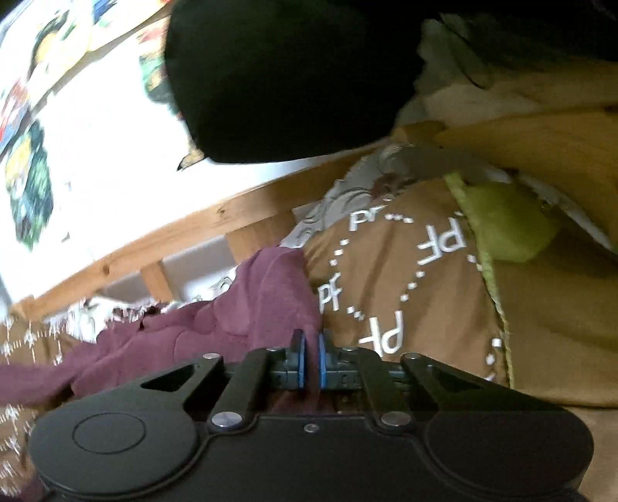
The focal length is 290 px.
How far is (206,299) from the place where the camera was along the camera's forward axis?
411 millimetres

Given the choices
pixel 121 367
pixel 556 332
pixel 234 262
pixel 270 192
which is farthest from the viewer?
pixel 234 262

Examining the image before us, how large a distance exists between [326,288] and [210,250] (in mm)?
325

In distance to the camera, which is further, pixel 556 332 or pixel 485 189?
pixel 485 189

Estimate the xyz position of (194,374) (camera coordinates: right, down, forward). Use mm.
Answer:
(-35, 32, 76)

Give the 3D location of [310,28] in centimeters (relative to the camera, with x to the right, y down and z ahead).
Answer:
(-0.1, -14.7, 13.4)

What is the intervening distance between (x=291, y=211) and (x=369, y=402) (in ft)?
1.32

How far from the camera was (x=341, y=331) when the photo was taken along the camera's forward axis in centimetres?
19.5

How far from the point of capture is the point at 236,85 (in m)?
0.17

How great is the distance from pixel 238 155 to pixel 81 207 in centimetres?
52.1

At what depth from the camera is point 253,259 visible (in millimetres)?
278

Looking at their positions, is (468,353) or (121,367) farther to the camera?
(121,367)

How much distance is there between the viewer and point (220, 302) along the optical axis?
294 mm

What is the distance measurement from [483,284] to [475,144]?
23.1cm

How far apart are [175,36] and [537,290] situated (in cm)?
31.7

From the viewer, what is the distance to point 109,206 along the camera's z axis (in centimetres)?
48.9

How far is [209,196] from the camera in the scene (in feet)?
1.63

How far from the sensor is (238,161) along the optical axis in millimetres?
249

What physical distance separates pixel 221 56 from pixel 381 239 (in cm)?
17.5

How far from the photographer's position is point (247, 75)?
0.16 meters

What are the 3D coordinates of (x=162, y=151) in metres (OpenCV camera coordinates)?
(-0.288, -0.219, 0.466)

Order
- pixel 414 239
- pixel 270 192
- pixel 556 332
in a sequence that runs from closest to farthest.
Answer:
pixel 556 332 → pixel 414 239 → pixel 270 192

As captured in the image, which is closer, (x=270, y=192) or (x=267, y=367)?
(x=267, y=367)
